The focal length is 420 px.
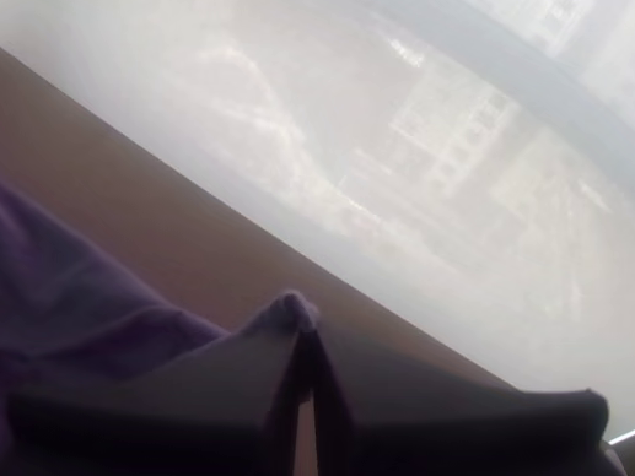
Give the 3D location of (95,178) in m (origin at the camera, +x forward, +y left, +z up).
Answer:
(0.305, 0.179, 0.047)

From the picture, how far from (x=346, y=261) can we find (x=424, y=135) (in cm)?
23.1

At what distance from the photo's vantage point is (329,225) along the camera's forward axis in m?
0.595

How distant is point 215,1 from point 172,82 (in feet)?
0.492

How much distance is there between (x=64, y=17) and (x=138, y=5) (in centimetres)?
20.0

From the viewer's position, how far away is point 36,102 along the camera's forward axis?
326mm

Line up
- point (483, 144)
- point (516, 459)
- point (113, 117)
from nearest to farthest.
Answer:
point (516, 459)
point (483, 144)
point (113, 117)

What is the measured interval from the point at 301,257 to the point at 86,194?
0.179 meters

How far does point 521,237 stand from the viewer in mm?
474

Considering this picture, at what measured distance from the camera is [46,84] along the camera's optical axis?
346mm

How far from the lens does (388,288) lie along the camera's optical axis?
61.3 cm

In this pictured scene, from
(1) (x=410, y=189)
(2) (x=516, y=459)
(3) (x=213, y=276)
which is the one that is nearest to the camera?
(2) (x=516, y=459)

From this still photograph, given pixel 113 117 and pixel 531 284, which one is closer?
pixel 531 284

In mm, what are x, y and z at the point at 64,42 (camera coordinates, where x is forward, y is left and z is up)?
(601, 456, 349)

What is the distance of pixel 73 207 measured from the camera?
28.1cm

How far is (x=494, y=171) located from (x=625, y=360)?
371 millimetres

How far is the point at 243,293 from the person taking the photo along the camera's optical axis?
296 millimetres

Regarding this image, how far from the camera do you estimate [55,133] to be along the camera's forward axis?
31.5 centimetres

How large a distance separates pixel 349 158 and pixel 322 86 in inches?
3.85

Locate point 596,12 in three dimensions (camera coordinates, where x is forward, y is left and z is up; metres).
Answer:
(0.305, -0.277, 0.218)

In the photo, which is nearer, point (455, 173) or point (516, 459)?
point (516, 459)

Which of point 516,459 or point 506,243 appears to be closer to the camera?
point 516,459

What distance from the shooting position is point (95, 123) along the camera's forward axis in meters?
0.341
